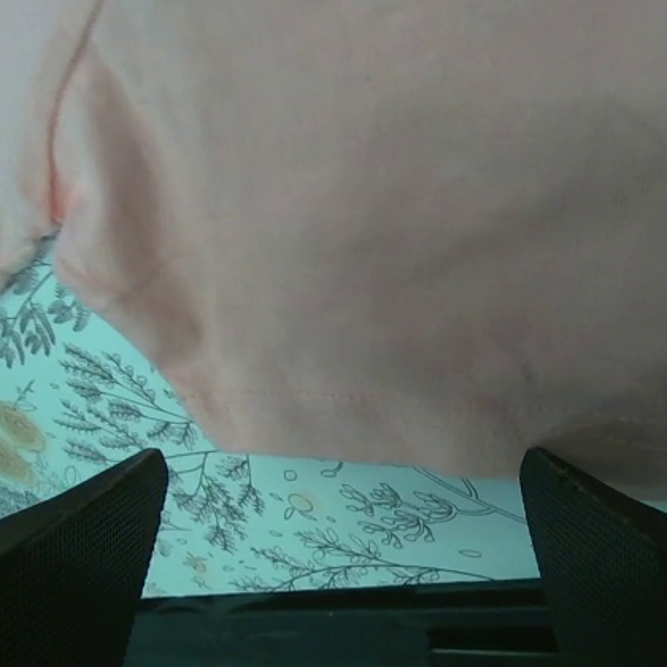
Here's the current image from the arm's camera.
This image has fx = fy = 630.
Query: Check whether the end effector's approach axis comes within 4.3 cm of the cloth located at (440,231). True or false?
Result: false
